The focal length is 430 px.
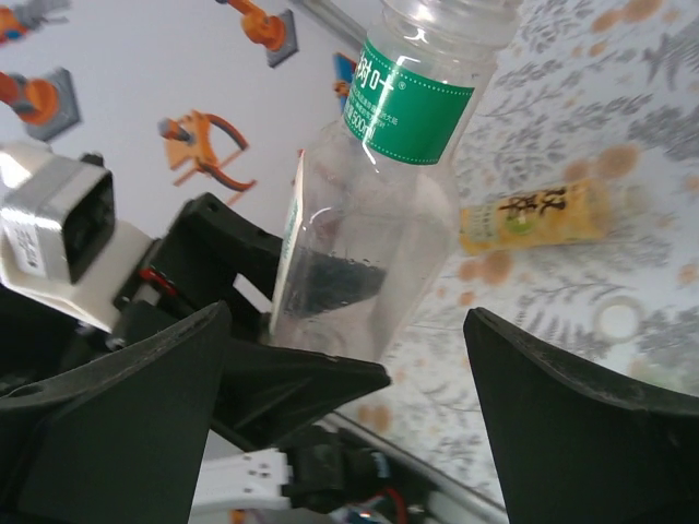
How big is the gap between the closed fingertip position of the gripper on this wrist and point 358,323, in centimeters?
3.7

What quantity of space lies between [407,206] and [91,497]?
11.5 cm

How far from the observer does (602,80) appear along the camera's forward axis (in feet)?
1.64

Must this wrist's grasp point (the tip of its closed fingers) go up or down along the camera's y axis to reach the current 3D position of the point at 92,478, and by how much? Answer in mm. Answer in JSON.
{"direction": "down", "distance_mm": 18}

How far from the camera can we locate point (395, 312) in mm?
179

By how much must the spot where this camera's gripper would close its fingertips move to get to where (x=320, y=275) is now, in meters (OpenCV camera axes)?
(-0.010, -0.013, 0.016)

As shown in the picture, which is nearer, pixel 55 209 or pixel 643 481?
pixel 643 481

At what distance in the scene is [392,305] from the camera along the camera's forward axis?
0.17 metres

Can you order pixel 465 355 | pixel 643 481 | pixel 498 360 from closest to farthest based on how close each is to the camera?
pixel 643 481 < pixel 498 360 < pixel 465 355

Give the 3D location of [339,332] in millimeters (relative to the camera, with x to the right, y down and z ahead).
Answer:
(-6, 32, 191)

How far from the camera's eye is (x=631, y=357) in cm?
38.8

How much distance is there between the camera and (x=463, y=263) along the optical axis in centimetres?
57.9

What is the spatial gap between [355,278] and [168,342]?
7.6cm

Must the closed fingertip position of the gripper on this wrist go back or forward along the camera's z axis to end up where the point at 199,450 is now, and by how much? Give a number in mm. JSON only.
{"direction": "back", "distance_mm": 29}

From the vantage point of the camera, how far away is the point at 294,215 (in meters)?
0.16

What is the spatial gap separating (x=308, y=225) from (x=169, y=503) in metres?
0.09

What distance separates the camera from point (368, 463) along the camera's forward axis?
1.796ft

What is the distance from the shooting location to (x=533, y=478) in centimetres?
9.5

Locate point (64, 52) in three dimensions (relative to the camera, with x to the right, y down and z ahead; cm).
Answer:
(-41.9, -30.3, 62.1)

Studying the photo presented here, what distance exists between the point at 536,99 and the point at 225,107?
515 millimetres

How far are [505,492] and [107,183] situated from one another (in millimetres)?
194

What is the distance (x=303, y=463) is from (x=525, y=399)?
1.482 feet

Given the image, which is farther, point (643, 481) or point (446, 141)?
point (446, 141)

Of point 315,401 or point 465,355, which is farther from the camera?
point 465,355

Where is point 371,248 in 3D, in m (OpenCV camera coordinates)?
(0.007, -0.004, 0.157)

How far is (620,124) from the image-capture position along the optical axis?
46.4cm

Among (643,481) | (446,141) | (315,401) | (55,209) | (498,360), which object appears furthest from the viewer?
(315,401)
